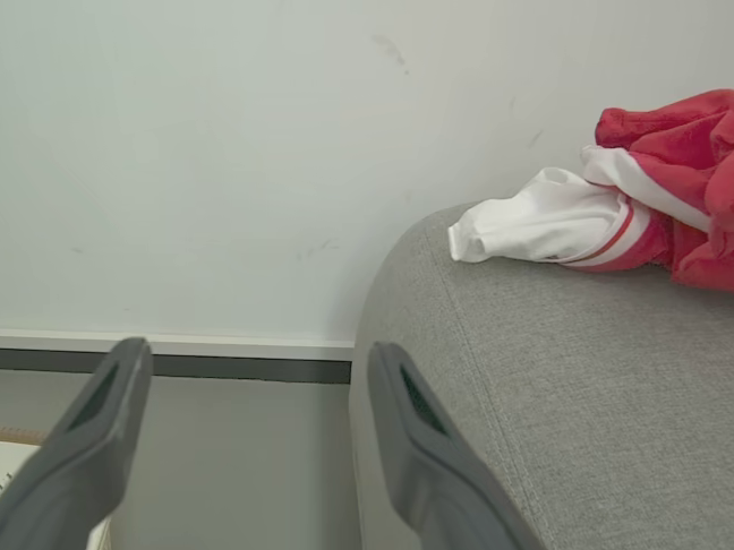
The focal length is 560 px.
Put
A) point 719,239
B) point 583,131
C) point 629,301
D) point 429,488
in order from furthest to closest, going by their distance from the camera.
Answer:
1. point 583,131
2. point 629,301
3. point 719,239
4. point 429,488

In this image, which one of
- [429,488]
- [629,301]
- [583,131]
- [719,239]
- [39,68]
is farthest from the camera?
[583,131]

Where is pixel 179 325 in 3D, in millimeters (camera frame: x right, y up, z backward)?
(-252, -66, -708)

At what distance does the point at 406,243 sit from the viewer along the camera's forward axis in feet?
1.65

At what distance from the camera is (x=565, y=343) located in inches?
12.77

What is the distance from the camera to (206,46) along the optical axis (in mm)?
542

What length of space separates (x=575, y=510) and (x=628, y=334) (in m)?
0.12

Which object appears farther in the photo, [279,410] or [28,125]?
[279,410]

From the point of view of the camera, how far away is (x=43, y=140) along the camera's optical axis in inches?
22.23

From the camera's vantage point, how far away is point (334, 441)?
0.69 meters

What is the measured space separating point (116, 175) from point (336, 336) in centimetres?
34.3

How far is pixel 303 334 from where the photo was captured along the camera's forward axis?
2.408ft

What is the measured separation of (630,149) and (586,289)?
0.362 feet

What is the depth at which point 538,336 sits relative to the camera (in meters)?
0.33

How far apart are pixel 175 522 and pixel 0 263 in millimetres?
391

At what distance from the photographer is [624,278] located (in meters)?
0.37

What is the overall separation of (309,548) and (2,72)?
59.0 cm

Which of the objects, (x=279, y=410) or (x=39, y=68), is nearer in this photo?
(x=39, y=68)

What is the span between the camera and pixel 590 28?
57.8cm

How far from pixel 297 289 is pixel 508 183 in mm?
269

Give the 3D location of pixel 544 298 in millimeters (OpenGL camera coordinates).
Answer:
(105, -15, -361)

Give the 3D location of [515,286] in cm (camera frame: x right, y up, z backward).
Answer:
(9.2, -0.8, -37.7)
